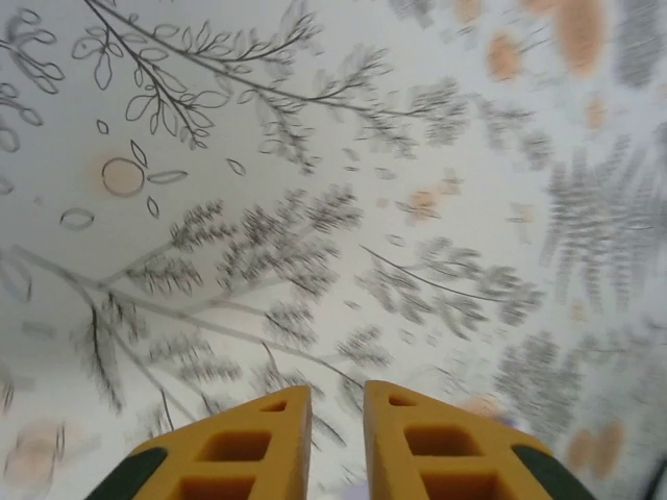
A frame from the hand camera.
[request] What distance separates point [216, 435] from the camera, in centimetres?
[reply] 7.0 cm
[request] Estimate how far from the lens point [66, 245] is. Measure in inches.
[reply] 3.6 in
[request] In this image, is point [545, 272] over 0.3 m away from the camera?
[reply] no
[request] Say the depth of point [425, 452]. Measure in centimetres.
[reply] 7.3 cm
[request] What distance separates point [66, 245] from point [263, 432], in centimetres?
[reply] 6.2 cm
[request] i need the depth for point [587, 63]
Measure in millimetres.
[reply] 192 mm
